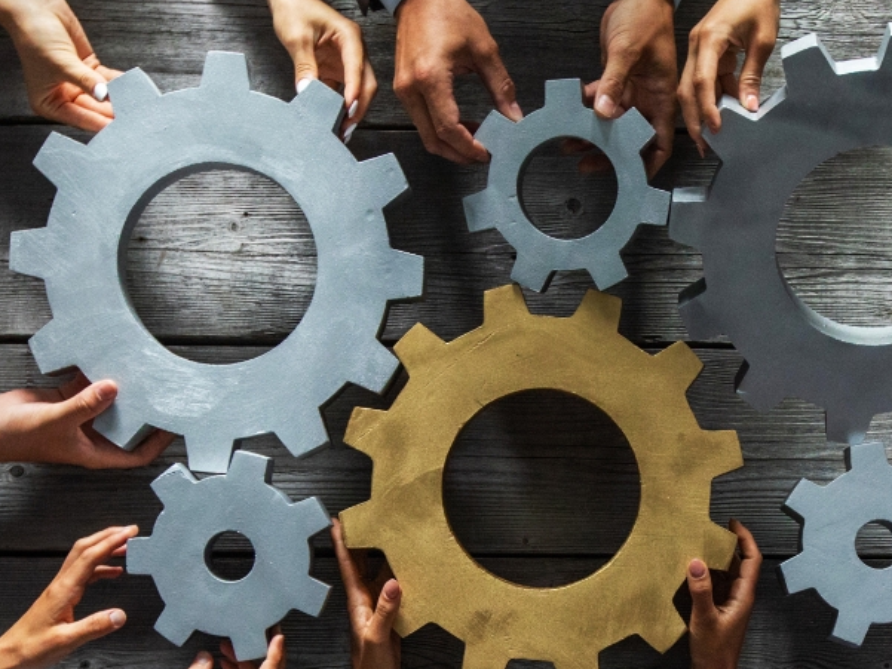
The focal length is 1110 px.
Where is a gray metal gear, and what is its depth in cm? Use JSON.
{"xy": [119, 206], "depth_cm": 101.7}
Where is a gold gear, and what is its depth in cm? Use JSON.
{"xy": [589, 380], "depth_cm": 102.1}
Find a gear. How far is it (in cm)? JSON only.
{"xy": [833, 131], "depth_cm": 95.8}
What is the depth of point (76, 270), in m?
1.019
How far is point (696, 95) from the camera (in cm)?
97.2
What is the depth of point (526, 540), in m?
1.135
